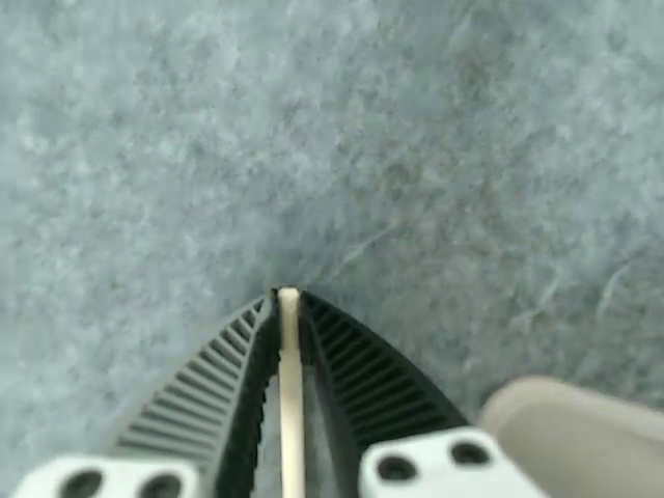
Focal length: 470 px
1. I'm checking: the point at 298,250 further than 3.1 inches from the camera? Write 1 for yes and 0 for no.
1
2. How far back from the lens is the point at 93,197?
4.8 inches, roughly.
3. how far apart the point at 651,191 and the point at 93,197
Best guess: 6.2 inches.
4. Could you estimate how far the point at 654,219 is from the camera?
Maybe 5.5 inches.
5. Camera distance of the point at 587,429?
Approximately 5.2 inches.
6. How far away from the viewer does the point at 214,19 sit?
Somewhere near 4.8 inches.
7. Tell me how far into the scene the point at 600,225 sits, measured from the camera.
Maybe 5.4 inches.
